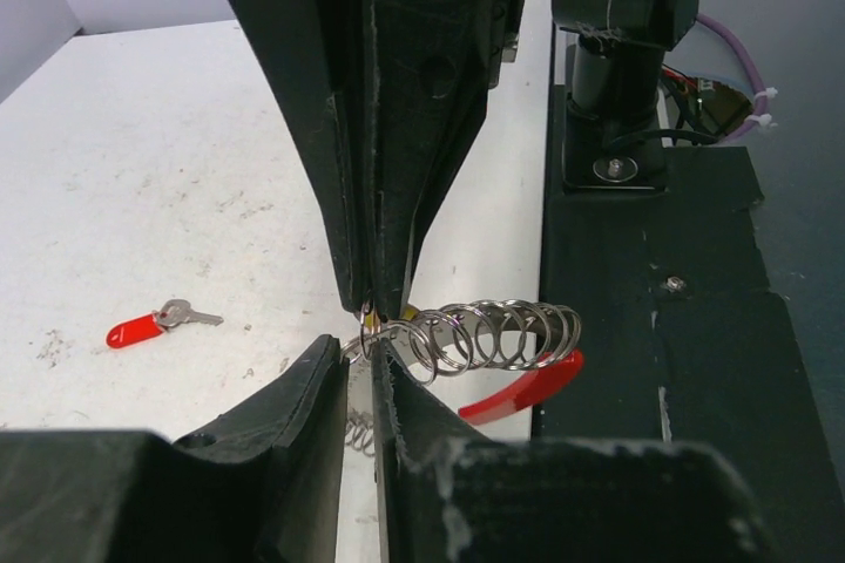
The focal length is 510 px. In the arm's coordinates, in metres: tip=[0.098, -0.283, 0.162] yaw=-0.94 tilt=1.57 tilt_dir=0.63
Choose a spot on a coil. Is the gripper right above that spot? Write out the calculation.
Coil: at (467, 327)
Where the gripper would land: (417, 502)
Gap right in the picture ~ 0.033 m
Gap up in the picture ~ 0.004 m
Picture right, in the arm's axes = (cos(yaw), sin(yaw)) = (cos(-0.94), sin(-0.94)) = (0.590, -0.808)
Picture up, in the arm's axes = (-sin(yaw), cos(yaw)) = (0.808, 0.590)
Move = gap right * picture right + gap up * picture up = 0.033 * (0.590, -0.808) + 0.004 * (0.808, 0.590) = (0.023, -0.024) m
Goal = tip + move = (0.098, -0.283) + (0.023, -0.024) = (0.121, -0.307) m
Distance to move = sqrt(0.023**2 + (-0.024)**2) = 0.033 m
Lined up (within 0.02 m)? 0.033 >= 0.02, so no
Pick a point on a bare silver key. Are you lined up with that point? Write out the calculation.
Bare silver key: at (176, 313)
Where the gripper would land: (417, 502)
Gap right in the picture ~ -0.173 m
Gap up in the picture ~ 0.143 m
Picture right, in the arm's axes = (cos(yaw), sin(yaw)) = (cos(-0.94), sin(-0.94)) = (0.590, -0.808)
Picture up, in the arm's axes = (-sin(yaw), cos(yaw)) = (0.808, 0.590)
Move = gap right * picture right + gap up * picture up = -0.173 * (0.590, -0.808) + 0.143 * (0.808, 0.590) = (0.013, 0.224) m
Goal = tip + move = (0.098, -0.283) + (0.013, 0.224) = (0.111, -0.059) m
Distance to move = sqrt(0.013**2 + 0.224**2) = 0.224 m
Lined up (within 0.02 m)? 0.224 >= 0.02, so no
